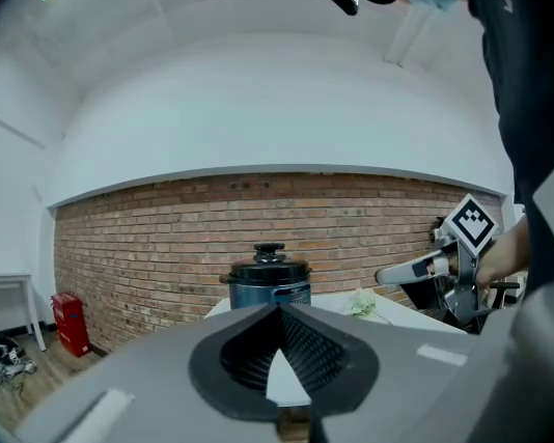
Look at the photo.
1. What is the depth value of pixel 319,99? A rough figure will do. Say it as you would aloud.
eighty-three centimetres
2. Quick one: depth of pixel 193,159? A rough figure will do. Say it as you would aloud.
seventy-five centimetres
3. How much deeper does pixel 275,111 sit in the image than pixel 304,266? A rough figure will do. Say it as you would aloud.
thirty-seven centimetres
4. please estimate depth for pixel 201,160
A rough figure will do. Say it as you would aloud.
seventy-five centimetres
5. please estimate depth for pixel 331,260
A rough figure will do. Say it as you would aloud.
eighty-one centimetres
